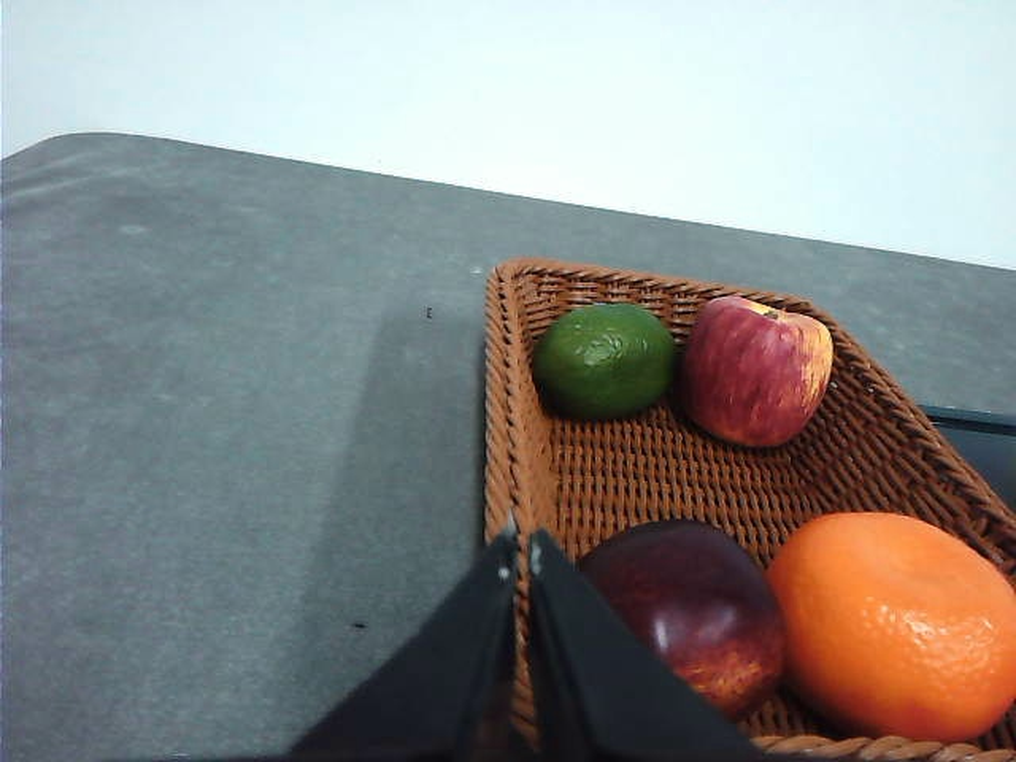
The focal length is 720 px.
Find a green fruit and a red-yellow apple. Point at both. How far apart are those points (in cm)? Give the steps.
Green fruit: at (605, 356), depth ≈ 33.9 cm
Red-yellow apple: at (756, 365), depth ≈ 33.6 cm
Offset across the image ≈ 7.0 cm
Depth offset = 33.9 - 33.6 = 0.3 cm
Total distance = √(offset across the image² + depth offset²) = √(7.0² + 0.3²) = 7.0 cm
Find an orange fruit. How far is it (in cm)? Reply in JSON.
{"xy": [900, 619], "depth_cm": 21.0}
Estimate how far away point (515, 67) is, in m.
0.66
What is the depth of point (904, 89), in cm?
68.3
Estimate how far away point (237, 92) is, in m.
0.67
